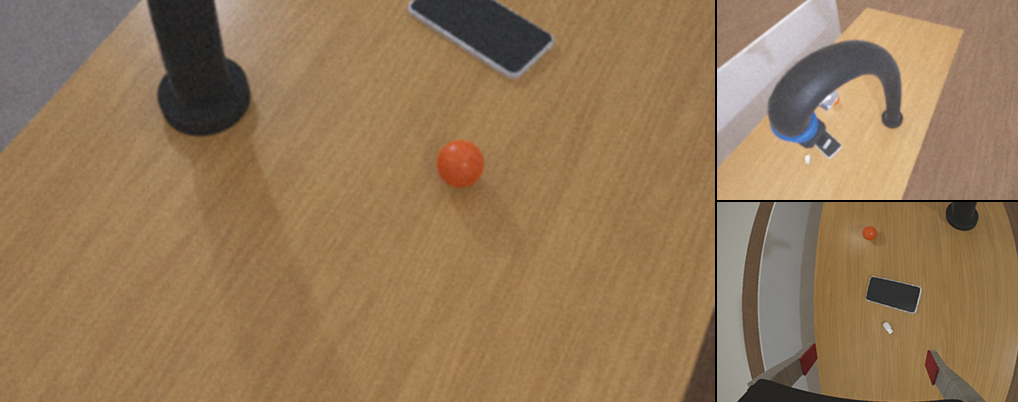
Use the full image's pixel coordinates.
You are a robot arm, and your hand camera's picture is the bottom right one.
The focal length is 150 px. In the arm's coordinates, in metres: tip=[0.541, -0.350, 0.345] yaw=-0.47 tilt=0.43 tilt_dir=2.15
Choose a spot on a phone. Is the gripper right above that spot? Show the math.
Phone: pixel (893, 294)
Where the gripper would land: (920, 321)
Gap right in the image ≈ -0.071 m
Gap up in the image ≈ 0.065 m
Image right, in the arm's axes = (cos(yaw), sin(yaw)) = (cos(-0.47), sin(-0.47)) = (0.892, -0.453)
Image up, in the arm's axes = (-sin(yaw), cos(yaw)) = (0.453, 0.892)
Move = gap right × image right + gap up × image up = -0.071 × (0.892, -0.453) + 0.065 × (0.453, 0.892) = (-0.034, 0.090) m
Goal = tip + move = (0.541, -0.350) + (-0.034, 0.090) = (0.507, -0.260) m
Distance to move = √((-0.034)² + 0.090²) = 0.096 m
Lined up (within 0.02 m)? 0.096 ≥ 0.02, so no
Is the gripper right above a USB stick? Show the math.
USB stick: pixel (887, 328)
Where the gripper would land: (920, 321)
Gap right in the image ≈ -0.083 m
Gap up in the image ≈ -0.023 m
Image right, in the arm's axes = (cos(yaw), sin(yaw)) = (cos(-0.47), sin(-0.47)) = (0.892, -0.453)
Image up, in the arm's axes = (-sin(yaw), cos(yaw)) = (0.453, 0.892)
Move = gap right × image right + gap up × image up = -0.083 × (0.892, -0.453) + (-0.023) × (0.453, 0.892) = (-0.084, 0.017) m
Goal = tip + move = (0.541, -0.350) + (-0.084, 0.017) = (0.457, -0.333) m
Distance to move = √((-0.084)² + 0.017²) = 0.086 m
Lined up (within 0.02 m)? 0.086 ≥ 0.02, so no
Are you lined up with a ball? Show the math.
Ball: pixel (869, 232)
Where the gripper would land: (920, 321)
Gap right in the image ≈ -0.138 m
Gap up in the image ≈ 0.234 m
Image right, in the arm's axes = (cos(yaw), sin(yaw)) = (cos(-0.47), sin(-0.47)) = (0.892, -0.453)
Image up, in the arm's axes = (-sin(yaw), cos(yaw)) = (0.453, 0.892)
Move = gap right × image right + gap up × image up = -0.138 × (0.892, -0.453) + 0.234 × (0.453, 0.892) = (-0.017, 0.271) m
Goal = tip + move = (0.541, -0.350) + (-0.017, 0.271) = (0.524, -0.079) m
Distance to move = √((-0.017)² + 0.271²) = 0.272 m
Lined up (within 0.02 m)? 0.272 ≥ 0.02, so no
